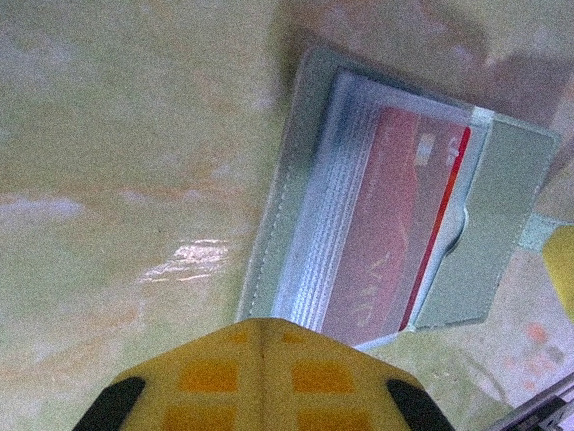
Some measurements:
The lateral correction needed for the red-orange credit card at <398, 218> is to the right.
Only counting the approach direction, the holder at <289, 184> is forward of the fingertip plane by 31 millimeters.
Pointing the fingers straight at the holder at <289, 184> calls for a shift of 7 millimeters right and 20 millimeters up.
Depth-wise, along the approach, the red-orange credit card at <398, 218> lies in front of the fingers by 45 millimeters.
